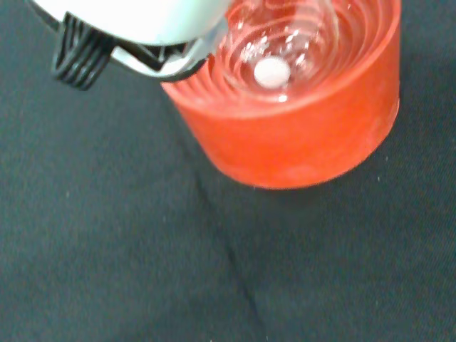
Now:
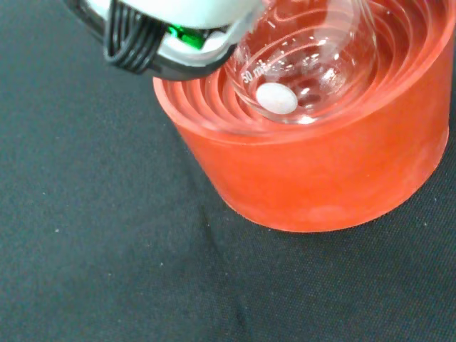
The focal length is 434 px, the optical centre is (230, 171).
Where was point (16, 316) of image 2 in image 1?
[37, 266]
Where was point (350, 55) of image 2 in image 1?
[317, 43]
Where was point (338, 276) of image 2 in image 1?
[309, 221]
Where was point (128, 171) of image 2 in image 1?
[129, 142]
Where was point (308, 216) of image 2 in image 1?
[286, 173]
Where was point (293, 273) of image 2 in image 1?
[274, 221]
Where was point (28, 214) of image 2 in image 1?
[40, 181]
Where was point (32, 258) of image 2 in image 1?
[47, 218]
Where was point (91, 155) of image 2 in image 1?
[93, 129]
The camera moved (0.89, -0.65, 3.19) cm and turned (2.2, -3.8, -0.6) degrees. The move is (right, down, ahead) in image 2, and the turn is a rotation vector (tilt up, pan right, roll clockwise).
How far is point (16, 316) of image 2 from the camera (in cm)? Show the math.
In image 1: (37, 266)
Lens distortion: small
Corrected for the turn = (37, 266) rotated by (-2.2, 3.8, 0.6) degrees = (68, 279)
Shift in x = 68 − 16 = 52 px
Pixels from centre = 68 − 230 = -162 px
Depth = (focal length × move right − pixels from centre × move ahead) / shift = (434 × 0.89 − (-162) × 3.19) / 52 = (386.26 − (-516.78)) / 52 = 903.04 / 52 = 17.4 cm
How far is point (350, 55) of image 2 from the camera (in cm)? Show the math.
In image 1: (317, 43)
Lens distortion: small
Corrected for the turn = (317, 43) rotated by (-2.2, 3.8, 0.6) degrees = (348, 60)
Shift in y = 60 − 55 = 5 px, too small to triangulate
Depth by eye ≈ 13.8 cm
